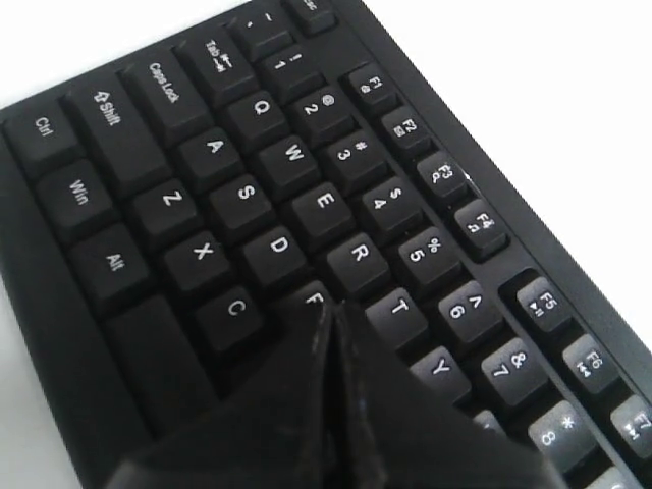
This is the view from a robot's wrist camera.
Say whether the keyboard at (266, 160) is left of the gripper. Yes.
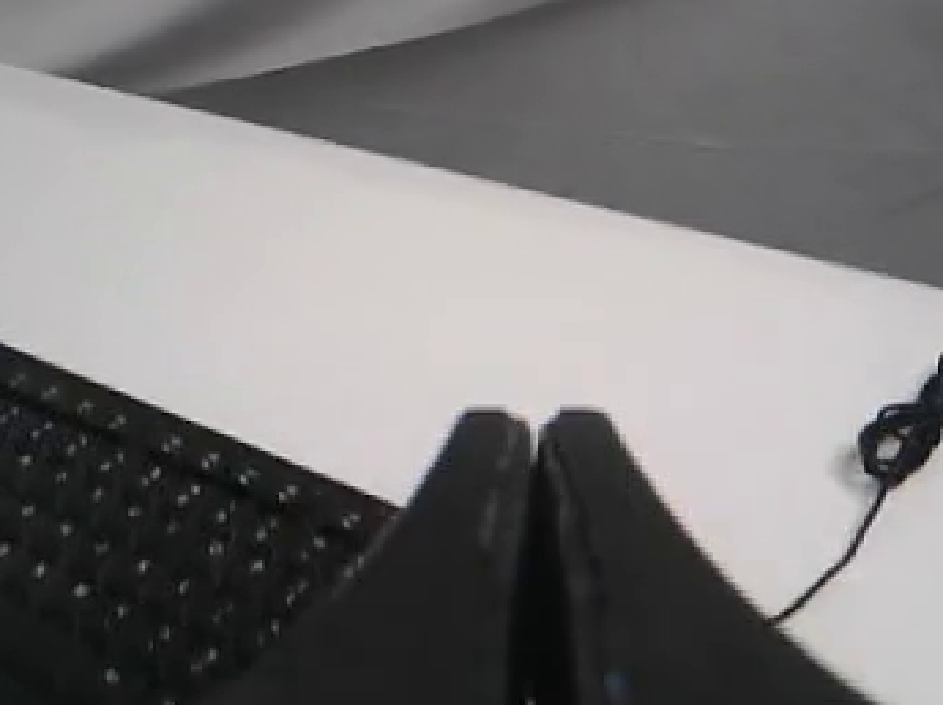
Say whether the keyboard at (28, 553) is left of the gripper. Yes.
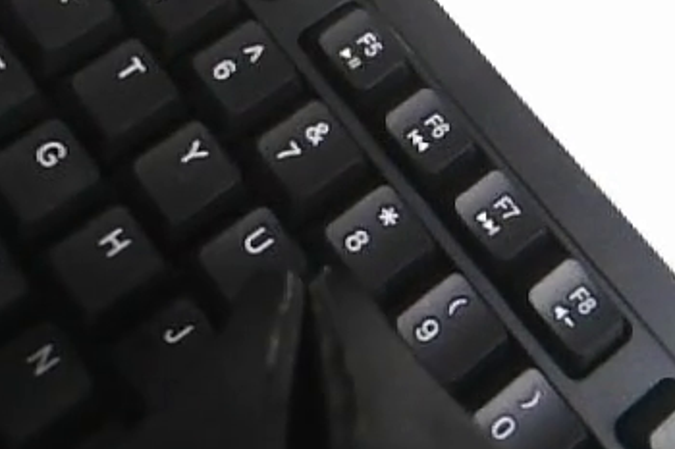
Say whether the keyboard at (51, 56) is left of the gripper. Yes.
